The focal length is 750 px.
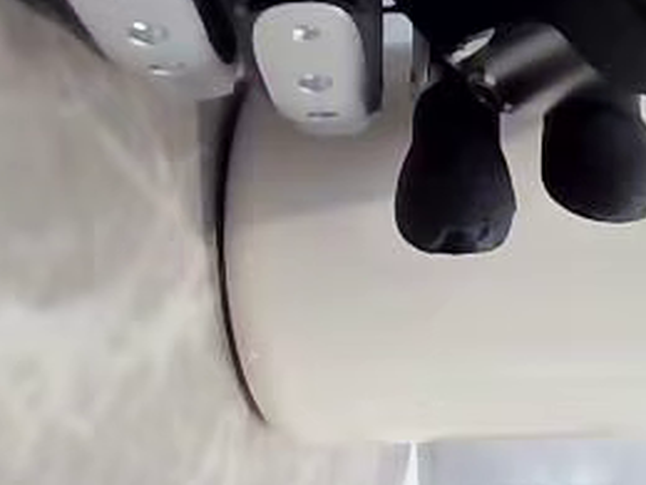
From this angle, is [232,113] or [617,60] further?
[232,113]

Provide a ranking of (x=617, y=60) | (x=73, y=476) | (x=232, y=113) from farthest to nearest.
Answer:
1. (x=232, y=113)
2. (x=73, y=476)
3. (x=617, y=60)

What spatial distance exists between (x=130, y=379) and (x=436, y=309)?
2.06 inches

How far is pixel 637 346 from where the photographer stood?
13.0 cm

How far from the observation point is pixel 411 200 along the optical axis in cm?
10.1

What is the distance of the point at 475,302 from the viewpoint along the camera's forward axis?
0.14m

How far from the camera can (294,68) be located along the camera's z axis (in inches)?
3.96

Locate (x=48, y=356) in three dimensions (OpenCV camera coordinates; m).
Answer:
(-0.034, 0.014, 0.103)

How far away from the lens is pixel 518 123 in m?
0.12

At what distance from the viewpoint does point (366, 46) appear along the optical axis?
9.6cm

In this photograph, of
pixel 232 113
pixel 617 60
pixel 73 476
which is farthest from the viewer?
pixel 232 113

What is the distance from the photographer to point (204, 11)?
9.7cm

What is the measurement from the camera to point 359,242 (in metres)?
0.14

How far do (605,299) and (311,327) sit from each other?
0.05 meters

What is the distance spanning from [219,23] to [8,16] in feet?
0.08

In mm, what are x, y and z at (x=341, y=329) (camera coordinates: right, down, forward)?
(4, 16, 143)

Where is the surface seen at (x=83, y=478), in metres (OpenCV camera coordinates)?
(-0.031, 0.031, 0.110)

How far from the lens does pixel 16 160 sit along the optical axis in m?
0.10

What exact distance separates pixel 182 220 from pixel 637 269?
0.08 metres

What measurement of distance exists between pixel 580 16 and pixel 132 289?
7.7 centimetres

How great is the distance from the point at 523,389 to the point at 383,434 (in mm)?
32
